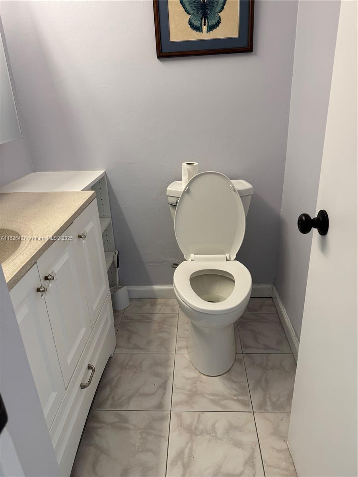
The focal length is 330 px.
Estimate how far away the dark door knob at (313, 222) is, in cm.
85.0
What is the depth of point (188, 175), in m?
1.676
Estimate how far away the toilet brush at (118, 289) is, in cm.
206.2
